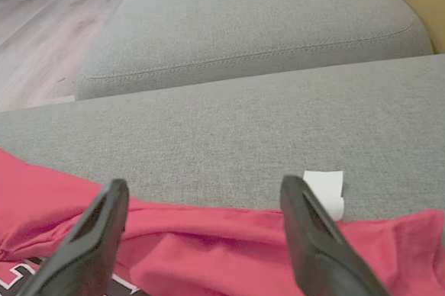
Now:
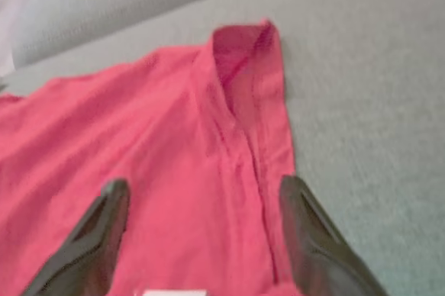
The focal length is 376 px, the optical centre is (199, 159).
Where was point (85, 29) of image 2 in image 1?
[151, 75]
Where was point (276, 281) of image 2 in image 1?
out of view
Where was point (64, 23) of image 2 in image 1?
[134, 66]
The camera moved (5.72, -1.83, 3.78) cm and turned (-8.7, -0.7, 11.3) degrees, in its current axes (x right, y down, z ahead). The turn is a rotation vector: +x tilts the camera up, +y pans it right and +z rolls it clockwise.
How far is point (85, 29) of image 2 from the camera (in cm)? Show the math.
Match in image 1: (151, 75)
Lens distortion: small
With the camera's turn undone = (151, 75) rotated by (8.7, 0.7, -11.3) degrees = (132, 24)
Disparity in x = 132 - 85 = 47 px
Pixels from centre = 132 - 199 = -67 px
Depth = (focal length × move right - pixels from centre × move ahead) / disparity = (376 × 5.72 - (-67) × 3.78) / 47 = (2150.72 - (-253.26)) / 47 = 2403.98 / 47 = 51.1 cm
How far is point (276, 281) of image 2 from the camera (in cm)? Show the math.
Match in image 1: out of view, so can't triangulate
Estimated depth ≈ 14.0 cm
